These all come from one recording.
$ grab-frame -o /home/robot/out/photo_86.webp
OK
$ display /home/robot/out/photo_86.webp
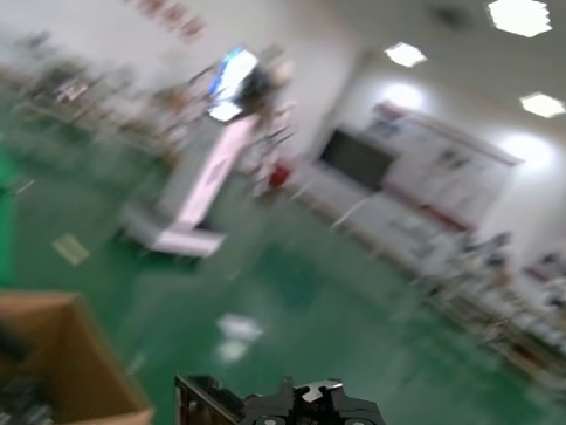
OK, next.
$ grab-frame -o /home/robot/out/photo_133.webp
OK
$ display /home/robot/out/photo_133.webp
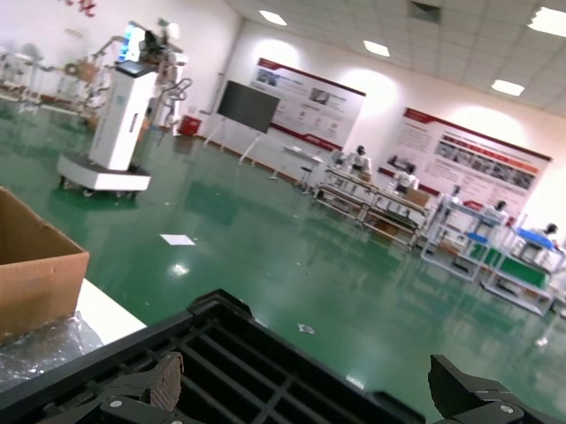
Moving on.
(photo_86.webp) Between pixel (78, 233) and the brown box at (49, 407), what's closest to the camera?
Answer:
The brown box at (49, 407)
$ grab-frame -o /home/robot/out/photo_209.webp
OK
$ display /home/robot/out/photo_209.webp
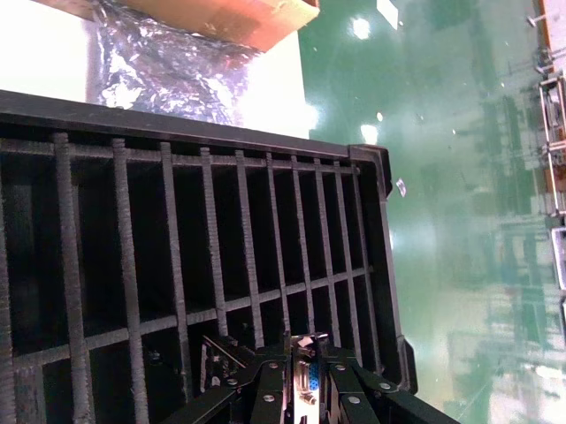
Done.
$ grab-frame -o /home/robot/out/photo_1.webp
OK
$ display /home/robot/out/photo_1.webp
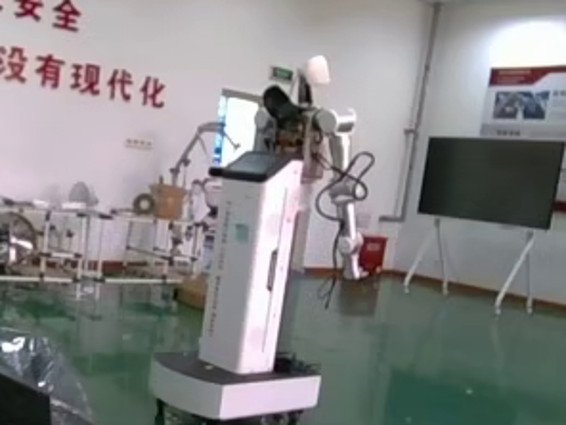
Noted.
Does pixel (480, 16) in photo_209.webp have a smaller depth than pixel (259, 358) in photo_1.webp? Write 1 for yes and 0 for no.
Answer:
0
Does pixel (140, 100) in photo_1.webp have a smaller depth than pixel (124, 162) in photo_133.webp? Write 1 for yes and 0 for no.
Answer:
0
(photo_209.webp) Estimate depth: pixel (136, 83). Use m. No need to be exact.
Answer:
0.4 metres
